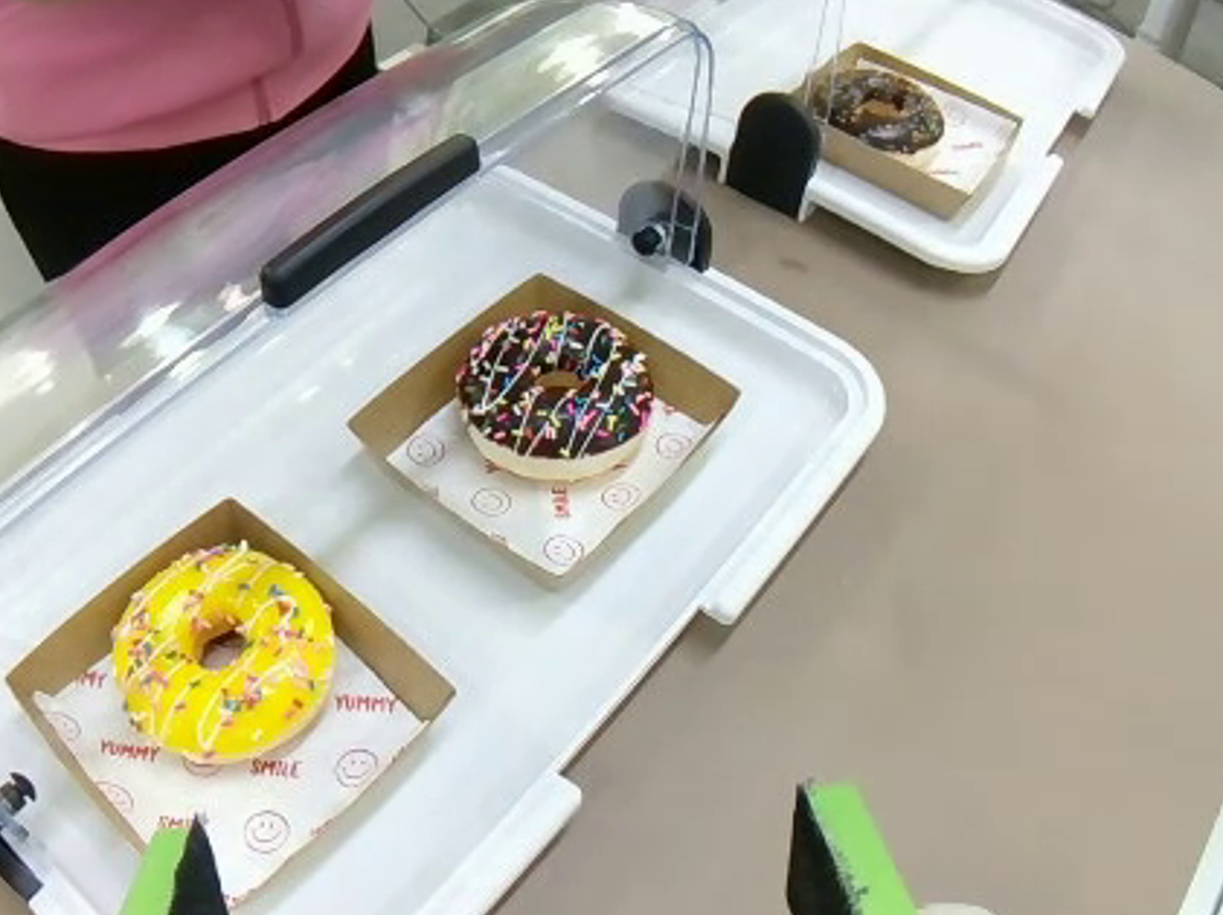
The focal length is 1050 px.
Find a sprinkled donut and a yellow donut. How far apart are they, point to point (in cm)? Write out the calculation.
Sprinkled donut: pixel (550, 387), depth ≈ 48.6 cm
Yellow donut: pixel (233, 710), depth ≈ 40.2 cm
Gap across the image ≈ 18.8 cm
Depth gap = 48.6 - 40.2 = 8.4 cm
Total distance = sqrt(gap across the image^2 + depth gap^2) = sqrt(18.8^2 + 8.4^2) = 20.6 cm
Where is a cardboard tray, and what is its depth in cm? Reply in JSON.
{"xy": [74, 649], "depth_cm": 43.2}
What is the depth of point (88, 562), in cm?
47.6
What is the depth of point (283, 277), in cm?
31.1
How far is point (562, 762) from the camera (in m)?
0.40
